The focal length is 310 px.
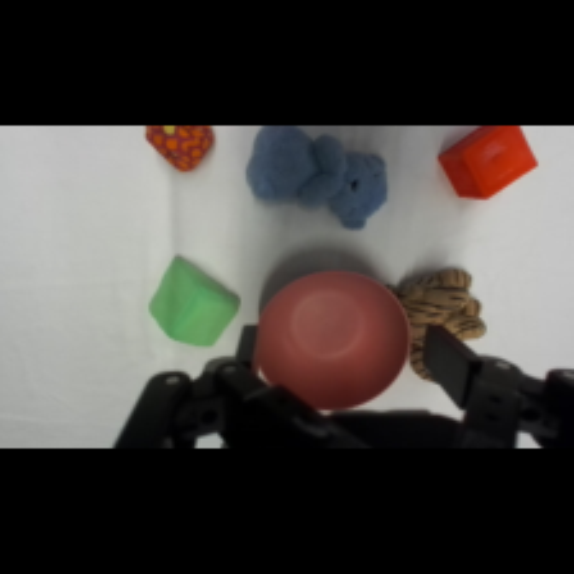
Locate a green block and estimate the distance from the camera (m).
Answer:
(193, 301), 0.352 m

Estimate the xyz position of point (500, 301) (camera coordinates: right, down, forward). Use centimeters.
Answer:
(27.4, 1.3, 39.9)

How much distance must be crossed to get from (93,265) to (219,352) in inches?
7.61

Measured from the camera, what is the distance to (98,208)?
1.216 feet

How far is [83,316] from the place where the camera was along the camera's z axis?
0.41m

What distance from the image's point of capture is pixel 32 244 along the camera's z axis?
383 millimetres

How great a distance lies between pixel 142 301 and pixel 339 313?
25.6 cm

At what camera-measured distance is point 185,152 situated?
30.7 cm

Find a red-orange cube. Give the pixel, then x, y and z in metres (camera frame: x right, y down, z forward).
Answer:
(488, 160), at (0.196, -0.129, 0.304)

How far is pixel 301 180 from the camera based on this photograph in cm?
30.8

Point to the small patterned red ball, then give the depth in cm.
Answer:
[180, 144], 29.9 cm

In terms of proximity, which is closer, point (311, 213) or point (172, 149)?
point (172, 149)

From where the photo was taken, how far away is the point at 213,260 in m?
0.39

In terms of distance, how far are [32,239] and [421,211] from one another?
0.47 meters

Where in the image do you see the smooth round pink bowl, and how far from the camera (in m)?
[331,339], 0.410 m

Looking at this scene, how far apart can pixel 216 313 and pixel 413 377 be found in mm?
283

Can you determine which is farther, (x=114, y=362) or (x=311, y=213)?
(x=114, y=362)

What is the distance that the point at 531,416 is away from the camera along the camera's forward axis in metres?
0.10

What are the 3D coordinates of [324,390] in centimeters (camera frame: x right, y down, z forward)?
(4.6, 12.8, 39.6)

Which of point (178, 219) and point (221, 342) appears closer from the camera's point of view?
point (178, 219)

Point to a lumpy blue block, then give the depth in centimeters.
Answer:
[316, 172], 30.5 centimeters

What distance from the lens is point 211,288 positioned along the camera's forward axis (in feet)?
1.21
